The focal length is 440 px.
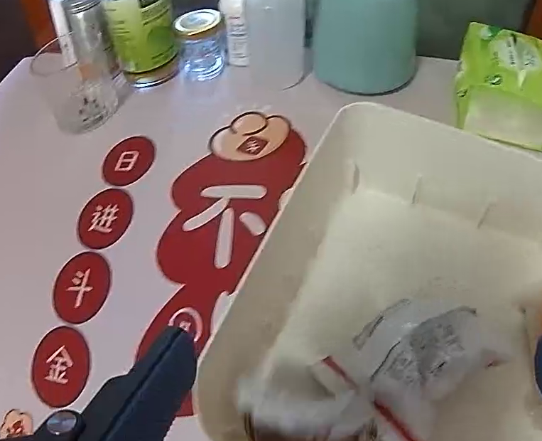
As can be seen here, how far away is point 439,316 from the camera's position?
23.9 cm

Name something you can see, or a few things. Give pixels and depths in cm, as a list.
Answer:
- teal canister [366,22]: 37.4 cm
- blurred brown packet [314,430]: 23.4 cm
- green tissue pack [505,82]: 34.9 cm

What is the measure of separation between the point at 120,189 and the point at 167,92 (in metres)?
0.140

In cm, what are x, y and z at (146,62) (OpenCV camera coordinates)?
(-14.3, -17.0, 44.9)

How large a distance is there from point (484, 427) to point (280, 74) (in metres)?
0.382

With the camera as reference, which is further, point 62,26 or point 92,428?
point 62,26

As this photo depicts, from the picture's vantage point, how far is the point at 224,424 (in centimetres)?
23.3

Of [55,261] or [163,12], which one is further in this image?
[163,12]

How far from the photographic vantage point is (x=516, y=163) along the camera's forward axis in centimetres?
27.2

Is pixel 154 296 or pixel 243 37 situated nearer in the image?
pixel 154 296

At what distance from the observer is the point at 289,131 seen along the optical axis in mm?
418

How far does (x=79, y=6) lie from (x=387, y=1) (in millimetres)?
332

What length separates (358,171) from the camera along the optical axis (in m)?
0.349

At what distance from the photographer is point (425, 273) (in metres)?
0.315

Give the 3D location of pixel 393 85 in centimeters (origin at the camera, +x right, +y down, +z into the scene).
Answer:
(12.7, -14.4, 43.5)

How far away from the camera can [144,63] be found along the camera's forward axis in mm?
450

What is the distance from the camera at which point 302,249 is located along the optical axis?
0.983 ft

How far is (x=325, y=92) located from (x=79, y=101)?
0.903 ft
